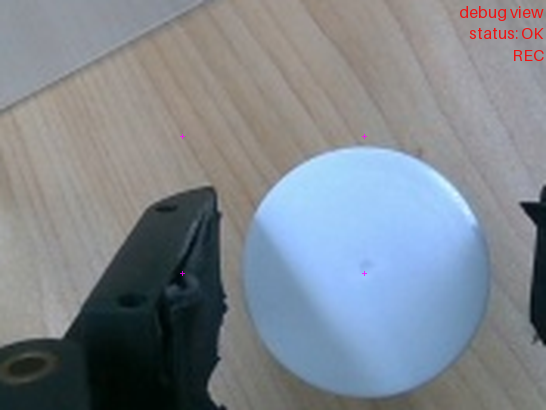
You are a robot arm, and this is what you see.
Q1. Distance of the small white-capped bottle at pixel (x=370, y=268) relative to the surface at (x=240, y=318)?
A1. 6.1 centimeters

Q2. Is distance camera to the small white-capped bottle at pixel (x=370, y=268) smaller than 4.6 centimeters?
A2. no

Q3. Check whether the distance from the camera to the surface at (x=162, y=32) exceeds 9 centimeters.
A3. yes

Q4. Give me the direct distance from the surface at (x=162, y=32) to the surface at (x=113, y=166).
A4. 3.6 centimeters

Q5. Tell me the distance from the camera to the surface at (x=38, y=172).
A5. 16.8 centimeters

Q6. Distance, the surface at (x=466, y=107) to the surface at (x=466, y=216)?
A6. 6.5 centimeters

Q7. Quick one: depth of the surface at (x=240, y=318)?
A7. 16.1 centimeters

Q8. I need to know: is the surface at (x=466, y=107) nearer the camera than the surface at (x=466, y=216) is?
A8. no

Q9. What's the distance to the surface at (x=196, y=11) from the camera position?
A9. 17.1 centimeters

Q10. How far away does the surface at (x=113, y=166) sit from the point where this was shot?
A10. 16.7 centimeters

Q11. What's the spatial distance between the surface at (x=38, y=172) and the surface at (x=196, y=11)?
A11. 5.6 centimeters

